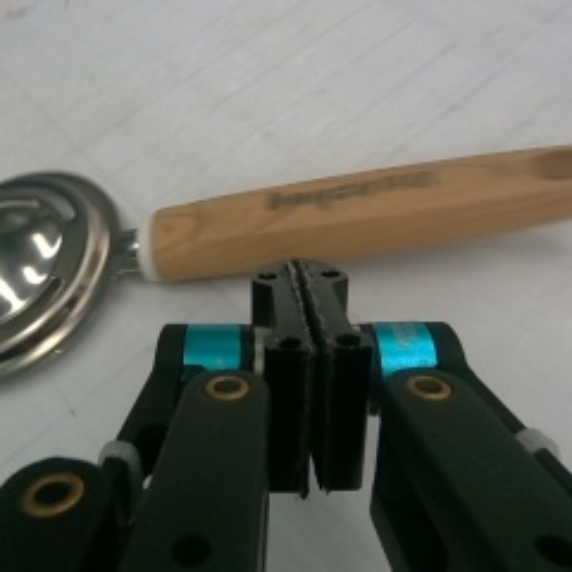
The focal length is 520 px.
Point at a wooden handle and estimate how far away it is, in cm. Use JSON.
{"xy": [442, 201], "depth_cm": 11.9}
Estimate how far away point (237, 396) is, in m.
0.068
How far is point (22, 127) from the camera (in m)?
0.189
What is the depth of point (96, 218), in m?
0.148
